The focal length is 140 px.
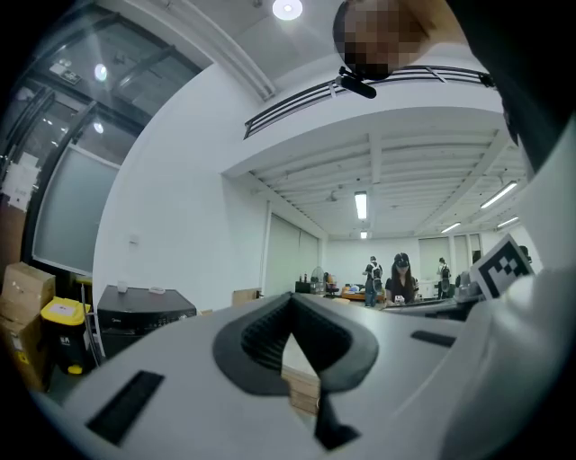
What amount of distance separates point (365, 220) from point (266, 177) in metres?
3.024

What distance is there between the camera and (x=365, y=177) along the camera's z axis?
5.990 ft

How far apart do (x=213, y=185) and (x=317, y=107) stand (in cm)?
147.1

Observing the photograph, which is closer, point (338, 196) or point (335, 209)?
point (338, 196)

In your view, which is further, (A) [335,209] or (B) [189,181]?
(A) [335,209]

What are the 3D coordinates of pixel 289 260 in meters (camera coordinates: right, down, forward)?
(0.023, 0.782, 3.343)

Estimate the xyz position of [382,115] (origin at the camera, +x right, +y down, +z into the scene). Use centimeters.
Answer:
(72.7, -88.5, 74.3)

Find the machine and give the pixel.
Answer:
(144, 315)

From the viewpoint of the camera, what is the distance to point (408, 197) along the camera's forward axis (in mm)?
2093

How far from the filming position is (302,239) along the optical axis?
415.7cm

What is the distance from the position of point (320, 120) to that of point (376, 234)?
515.5 centimetres

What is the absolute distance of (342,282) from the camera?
5208 millimetres

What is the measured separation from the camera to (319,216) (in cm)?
374.3

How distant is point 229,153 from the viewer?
5.506 feet

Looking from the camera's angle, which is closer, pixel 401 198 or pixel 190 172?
pixel 190 172

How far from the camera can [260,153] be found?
1.318 metres

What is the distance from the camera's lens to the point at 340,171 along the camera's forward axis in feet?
5.901

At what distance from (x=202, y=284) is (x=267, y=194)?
1.775 m
